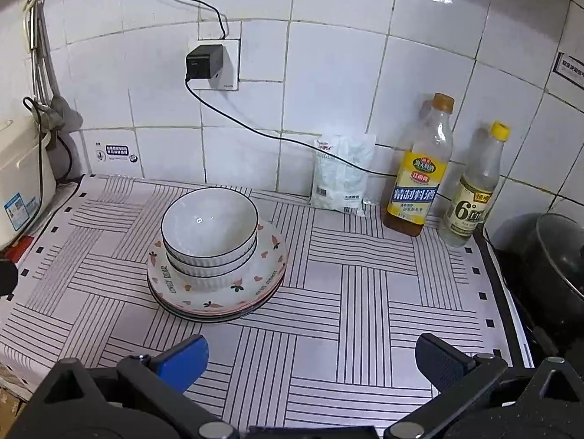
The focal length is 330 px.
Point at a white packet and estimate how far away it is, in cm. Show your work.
Location: (344, 174)
Edge pixels: (314, 166), (368, 176)
Apparent span = √((368 - 314)² + (176 - 166)²) = 55 px
Real span ≈ 9.3 cm
Depth = focal length × real span / apparent span = 330 × 9.3 / 55 = 55.8 cm
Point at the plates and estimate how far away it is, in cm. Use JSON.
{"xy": [265, 264], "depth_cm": 44.9}
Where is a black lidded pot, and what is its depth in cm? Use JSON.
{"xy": [572, 267], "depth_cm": 46.8}
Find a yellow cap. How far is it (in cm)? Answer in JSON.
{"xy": [500, 132], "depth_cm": 40.9}
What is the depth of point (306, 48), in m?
0.416
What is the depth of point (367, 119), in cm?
49.9
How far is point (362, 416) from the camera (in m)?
0.344
